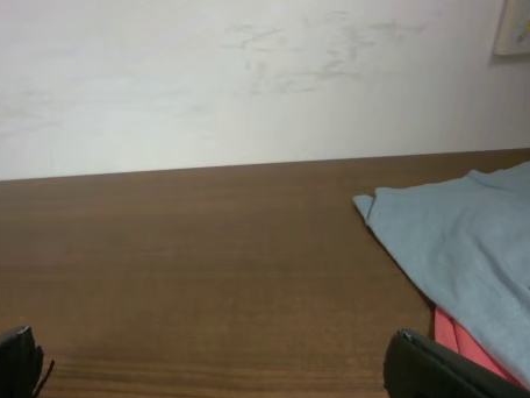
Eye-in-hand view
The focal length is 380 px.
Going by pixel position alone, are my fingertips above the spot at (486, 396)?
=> Yes
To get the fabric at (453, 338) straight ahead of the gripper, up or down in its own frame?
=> Down
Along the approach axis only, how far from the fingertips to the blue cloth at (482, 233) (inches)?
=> ~10.0 in
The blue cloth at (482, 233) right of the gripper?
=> Yes
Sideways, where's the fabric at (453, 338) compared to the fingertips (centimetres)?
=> 17.9 cm right
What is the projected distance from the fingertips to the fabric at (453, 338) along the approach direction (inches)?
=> ~5.6 in
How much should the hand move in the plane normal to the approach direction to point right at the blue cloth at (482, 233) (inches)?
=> 10.4 in right and 4.1 in down
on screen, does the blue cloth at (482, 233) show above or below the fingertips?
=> Above
